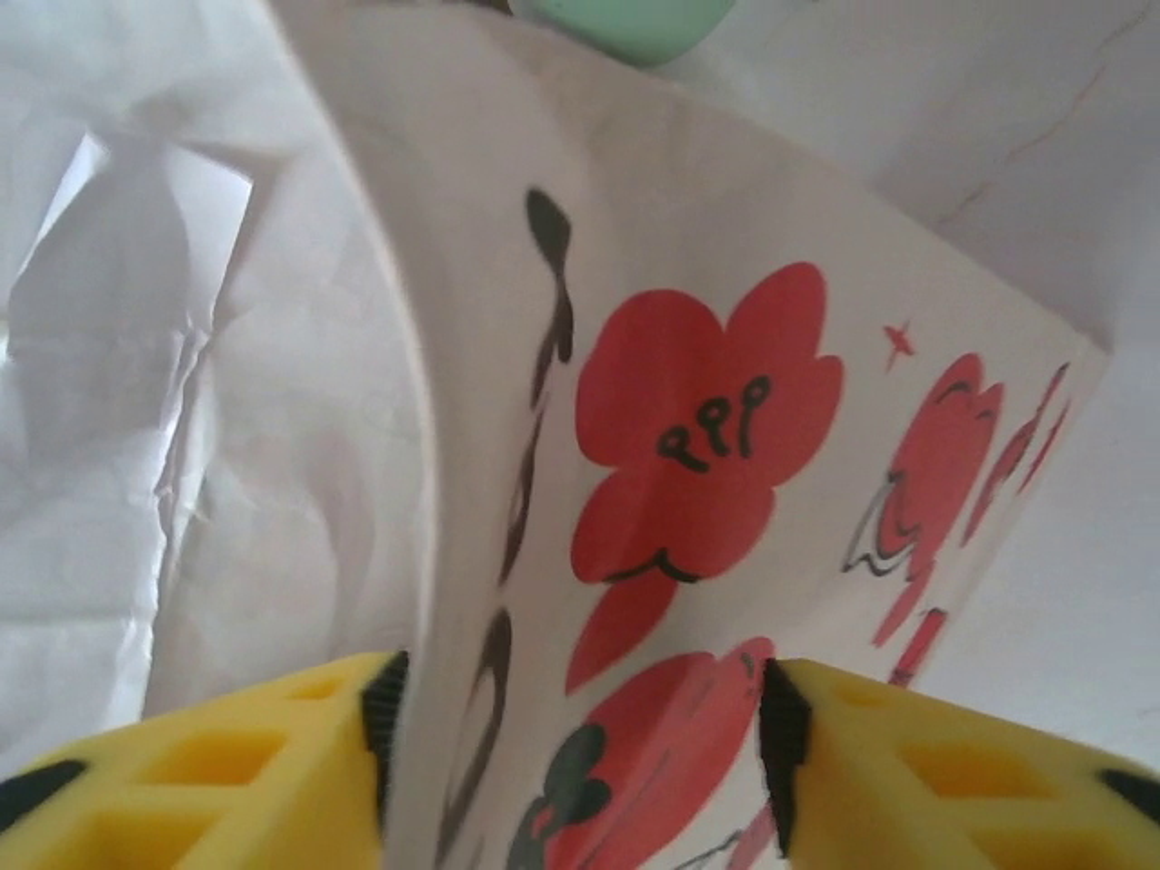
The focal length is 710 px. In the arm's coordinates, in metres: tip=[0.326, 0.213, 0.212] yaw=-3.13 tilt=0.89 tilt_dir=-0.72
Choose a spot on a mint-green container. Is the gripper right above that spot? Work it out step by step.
Mint-green container: pixel (638, 31)
Spot straight below the gripper: (979, 572)
Offset right in the picture ≈ -0.120 m
Offset up in the picture ≈ 0.231 m
Picture right, in the arm's axes = (cos(yaw), sin(yaw)) = (cos(-3.13), sin(-3.13)) = (-1.000, -0.012)
Picture up, in the arm's axes = (-sin(yaw), cos(yaw)) = (0.012, -1.000)
Move = offset right × picture right + offset up × picture up = -0.120 × (-1.000, -0.012) + 0.231 × (0.012, -1.000) = (0.123, -0.230) m
Goal = tip + move = (0.326, 0.213) + (0.123, -0.230) = (0.449, -0.017) m
Distance to move = √(0.123² + (-0.230)²) = 0.261 m
Lined up (within 0.02 m)? 0.261 ≥ 0.02, so no
